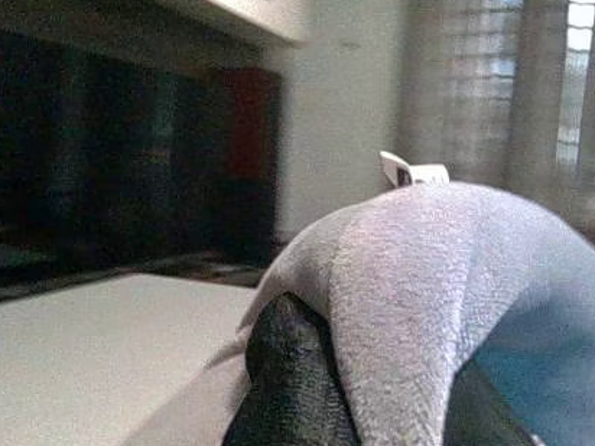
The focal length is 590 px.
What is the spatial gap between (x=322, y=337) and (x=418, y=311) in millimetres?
12

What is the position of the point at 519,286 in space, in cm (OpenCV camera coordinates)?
(3.2, 0.9, 8.5)

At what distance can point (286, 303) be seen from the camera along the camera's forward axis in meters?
0.078

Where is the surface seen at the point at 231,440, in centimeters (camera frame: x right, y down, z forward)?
(-0.7, 2.5, 6.6)

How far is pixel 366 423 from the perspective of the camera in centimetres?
5.9

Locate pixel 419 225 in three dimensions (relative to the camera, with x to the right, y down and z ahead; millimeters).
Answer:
(16, 0, 75)

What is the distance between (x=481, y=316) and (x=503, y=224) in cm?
1.9

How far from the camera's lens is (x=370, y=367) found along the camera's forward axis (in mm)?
62

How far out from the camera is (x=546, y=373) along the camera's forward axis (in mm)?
101

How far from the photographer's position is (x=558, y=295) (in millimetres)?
95

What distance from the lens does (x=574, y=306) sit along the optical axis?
0.097 metres

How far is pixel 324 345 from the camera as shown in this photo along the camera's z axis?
0.068m

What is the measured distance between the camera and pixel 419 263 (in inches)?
2.76

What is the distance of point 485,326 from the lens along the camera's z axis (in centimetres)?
7.2
